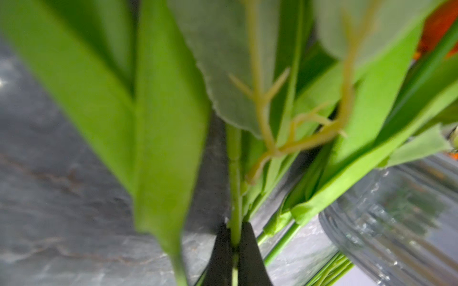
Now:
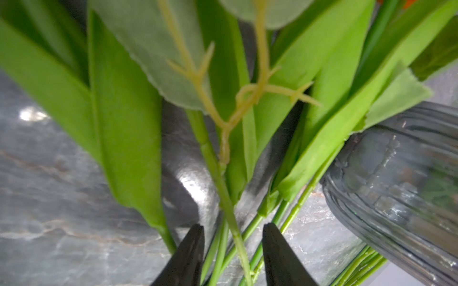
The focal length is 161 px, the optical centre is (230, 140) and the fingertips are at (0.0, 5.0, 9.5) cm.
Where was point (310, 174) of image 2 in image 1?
[327, 203]
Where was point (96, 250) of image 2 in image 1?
[91, 271]
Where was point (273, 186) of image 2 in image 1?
[284, 207]
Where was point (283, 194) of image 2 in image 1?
[297, 217]
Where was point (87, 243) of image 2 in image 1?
[82, 263]
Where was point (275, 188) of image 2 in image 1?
[287, 209]
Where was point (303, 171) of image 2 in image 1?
[321, 199]
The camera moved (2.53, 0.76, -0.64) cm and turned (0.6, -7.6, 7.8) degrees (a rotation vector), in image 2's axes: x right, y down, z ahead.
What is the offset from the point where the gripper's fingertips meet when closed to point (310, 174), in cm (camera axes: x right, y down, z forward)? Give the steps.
Match in image 1: (327, 203)
Lens distortion: small
With the camera's turn undone = (327, 203) rotated by (-0.6, 7.6, -7.8) degrees = (368, 195)
Shift in x = 368 - 310 = 58 px
Pixels from centre = 368 - 230 = 138 px
Depth = (focal length * move right - pixels from centre * move ahead) / shift = (161 * 2.53 - 138 * (-0.64)) / 58 = (407.33 - (-88.32)) / 58 = 495.65 / 58 = 8.5 cm
Right of the camera = (x - centre x) * depth / focal length = (310 - 230) * 8.5 / 161 = 4.2 cm
Down from the camera = (y - centre y) * depth / focal length = (174 - 140) * 8.5 / 161 = 1.8 cm
From the fingertips = (right, down, depth) - fingertips = (4.2, 1.8, 8.5) - (0.0, 5.0, 9.5) = (4.2, -3.2, -1.0) cm
Would the fingertips close on that exact spot? no
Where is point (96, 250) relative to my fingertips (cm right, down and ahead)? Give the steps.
Match in image 1: (91, 271)
Lens distortion: small
With the camera's turn undone = (91, 271) rotated by (-0.6, 7.6, -7.8) degrees = (140, 277)
Shift in x = 140 - 96 = 44 px
Pixels from centre = 140 - 230 = -90 px
Depth = (focal length * move right - pixels from centre * move ahead) / shift = (161 * 2.53 - (-90) * (-0.64)) / 44 = (407.33 - 57.6) / 44 = 349.73 / 44 = 7.9 cm
Right of the camera ≈ -6.6 cm
Down from the camera ≈ 5.1 cm
From the fingertips = (right, down, depth) - fingertips = (-6.6, 5.1, 7.9) - (0.0, 5.0, 9.5) = (-6.6, 0.1, -1.6) cm
Would the fingertips close on that exact spot? no
